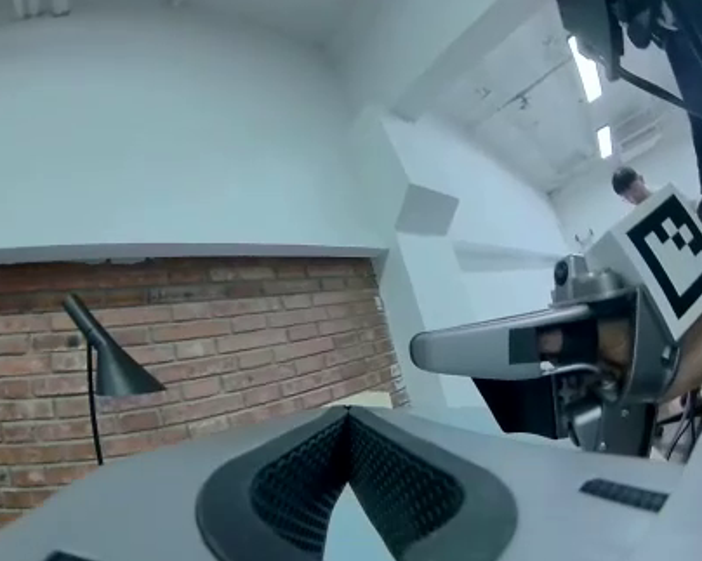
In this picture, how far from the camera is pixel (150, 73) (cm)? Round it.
It's 72cm away.

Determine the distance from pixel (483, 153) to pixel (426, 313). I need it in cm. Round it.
It comes to 280cm.

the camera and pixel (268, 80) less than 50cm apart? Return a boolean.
false

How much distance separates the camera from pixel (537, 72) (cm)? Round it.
The camera is 209cm from pixel (537, 72).

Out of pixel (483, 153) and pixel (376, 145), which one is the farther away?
Pixel (483, 153) is further away.

